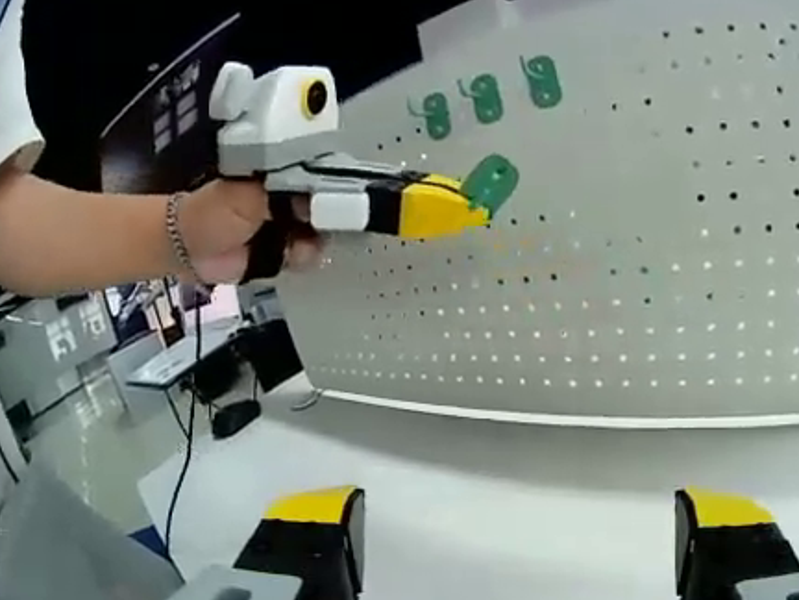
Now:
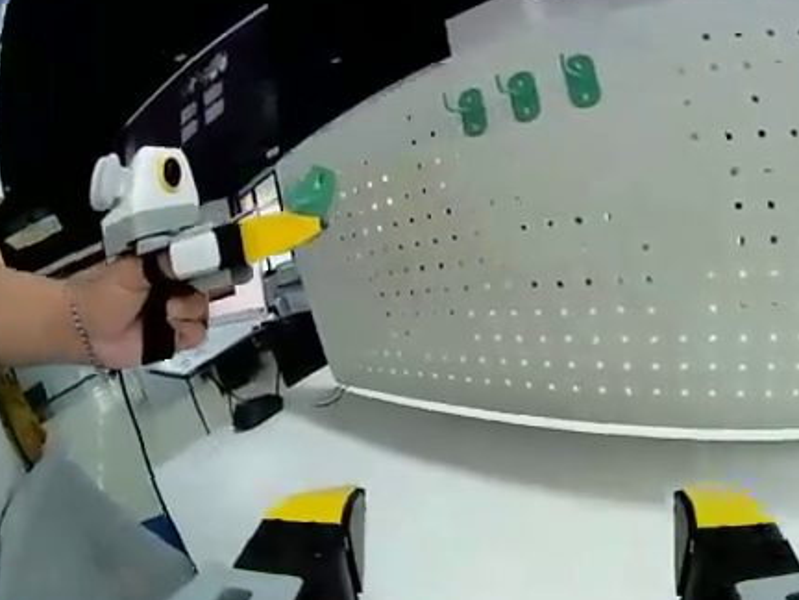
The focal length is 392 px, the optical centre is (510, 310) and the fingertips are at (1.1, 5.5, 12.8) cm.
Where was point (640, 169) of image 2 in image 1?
[603, 165]
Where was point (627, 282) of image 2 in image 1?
[592, 276]
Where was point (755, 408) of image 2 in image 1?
[726, 395]
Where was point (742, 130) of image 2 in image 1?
[704, 124]
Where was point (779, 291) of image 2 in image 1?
[745, 280]
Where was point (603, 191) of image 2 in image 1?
[568, 188]
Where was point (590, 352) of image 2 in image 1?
[559, 346]
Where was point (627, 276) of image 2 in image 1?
[592, 270]
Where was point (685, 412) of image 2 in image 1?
[656, 402]
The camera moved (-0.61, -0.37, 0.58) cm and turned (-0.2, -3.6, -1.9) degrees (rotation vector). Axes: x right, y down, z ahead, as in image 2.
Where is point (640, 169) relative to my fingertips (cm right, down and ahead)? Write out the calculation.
Match in image 1: (603, 165)
Lens distortion: too large to triangulate
Depth ~ 27.2 cm
Right of the camera ~ 9.9 cm
Down from the camera ~ -10.7 cm
From the fingertips = (right, down, depth) - fingertips = (9.9, -10.7, 27.2) - (1.1, 5.5, 12.8) = (8.8, -16.2, 14.4) cm
Is that point where the fingertips would close? no
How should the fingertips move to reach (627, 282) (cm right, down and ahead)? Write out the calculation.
Match in image 1: (592, 276)
Lens distortion: small
Without the rotation = (592, 276) rotated by (0.2, 3.6, 1.9) degrees = (619, 277)
Disparity in x = 619 - 627 = -8 px, too small to triangulate
Depth ~ 31.0 cm
Right of the camera ~ 9.6 cm
Down from the camera ~ -2.3 cm
From the fingertips = (right, down, depth) - fingertips = (9.6, -2.3, 31.0) - (1.1, 5.5, 12.8) = (8.5, -7.8, 18.2) cm
Is that point where the fingertips would close? no
